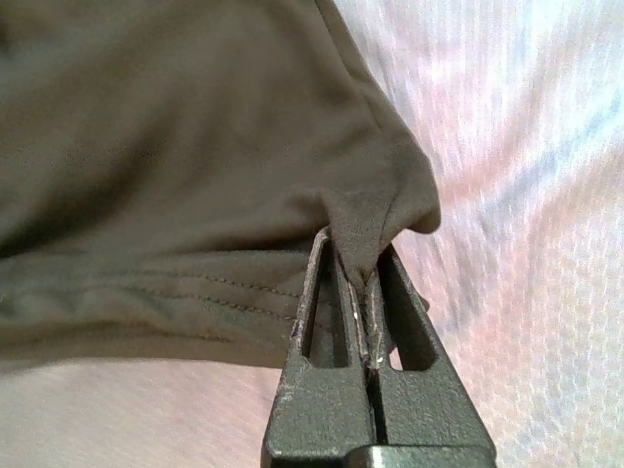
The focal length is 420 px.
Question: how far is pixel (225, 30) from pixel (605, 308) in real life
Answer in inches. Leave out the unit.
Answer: 8.8

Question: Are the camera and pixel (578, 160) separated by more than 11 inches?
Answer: no

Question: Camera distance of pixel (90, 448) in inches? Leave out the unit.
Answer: 10.4

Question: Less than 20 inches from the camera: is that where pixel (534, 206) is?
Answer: yes

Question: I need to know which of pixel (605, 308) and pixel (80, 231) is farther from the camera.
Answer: pixel (80, 231)

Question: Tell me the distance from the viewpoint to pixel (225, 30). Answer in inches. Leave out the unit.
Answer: 7.7

